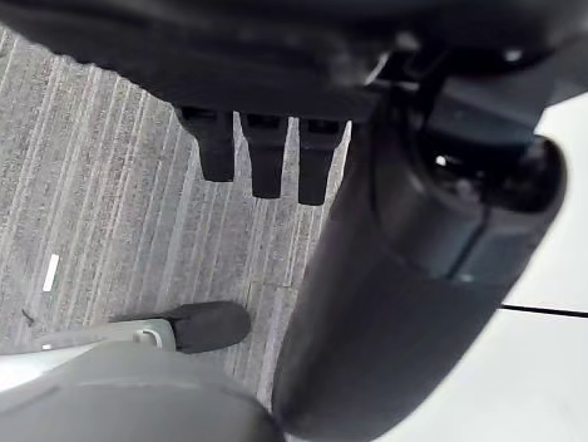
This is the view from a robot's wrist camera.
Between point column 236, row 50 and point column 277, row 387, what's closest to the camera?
Point column 236, row 50
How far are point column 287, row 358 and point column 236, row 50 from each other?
Approx. 6.4 cm
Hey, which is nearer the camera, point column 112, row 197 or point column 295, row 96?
Point column 295, row 96
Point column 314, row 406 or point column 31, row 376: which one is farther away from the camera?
Point column 31, row 376
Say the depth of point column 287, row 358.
Approx. 8.6 cm
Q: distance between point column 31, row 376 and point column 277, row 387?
Approx. 21.8 cm
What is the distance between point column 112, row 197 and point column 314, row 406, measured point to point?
Approx. 54.5 cm
